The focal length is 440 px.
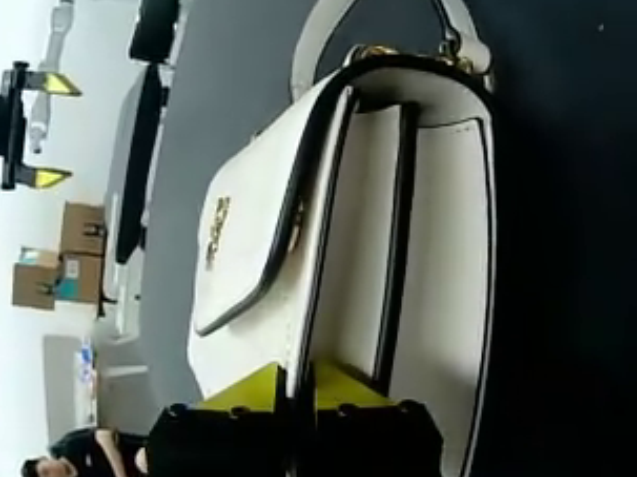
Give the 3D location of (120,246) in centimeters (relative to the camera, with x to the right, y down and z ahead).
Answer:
(-67.0, 3.8, 140.8)

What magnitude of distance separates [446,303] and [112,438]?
2.552 m

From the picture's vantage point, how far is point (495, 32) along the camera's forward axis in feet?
0.505

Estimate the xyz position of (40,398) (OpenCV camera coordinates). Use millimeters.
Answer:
(-2041, 1257, 2710)

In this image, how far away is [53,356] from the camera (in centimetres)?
275.4

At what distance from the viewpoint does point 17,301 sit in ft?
7.060

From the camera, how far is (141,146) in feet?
4.533

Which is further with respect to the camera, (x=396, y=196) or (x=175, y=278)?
(x=175, y=278)

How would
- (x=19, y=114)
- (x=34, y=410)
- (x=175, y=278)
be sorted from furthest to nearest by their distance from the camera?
(x=34, y=410), (x=175, y=278), (x=19, y=114)

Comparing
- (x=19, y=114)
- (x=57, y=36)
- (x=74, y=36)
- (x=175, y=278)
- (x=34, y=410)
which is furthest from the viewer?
(x=34, y=410)

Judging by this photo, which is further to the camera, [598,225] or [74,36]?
[74,36]

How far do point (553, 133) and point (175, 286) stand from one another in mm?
518

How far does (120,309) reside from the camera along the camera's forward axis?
2328 mm

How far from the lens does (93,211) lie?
96.05 inches

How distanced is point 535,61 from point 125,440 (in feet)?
8.944

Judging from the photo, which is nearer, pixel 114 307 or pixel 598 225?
pixel 598 225

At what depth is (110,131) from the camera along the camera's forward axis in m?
2.678

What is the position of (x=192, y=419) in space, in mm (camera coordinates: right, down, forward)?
(-24, 36, 81)

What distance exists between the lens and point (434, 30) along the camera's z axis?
18.5 cm

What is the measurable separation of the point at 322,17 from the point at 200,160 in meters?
0.301

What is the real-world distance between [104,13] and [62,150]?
3.274 ft

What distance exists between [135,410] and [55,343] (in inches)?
29.85

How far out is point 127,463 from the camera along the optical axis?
211.2 centimetres
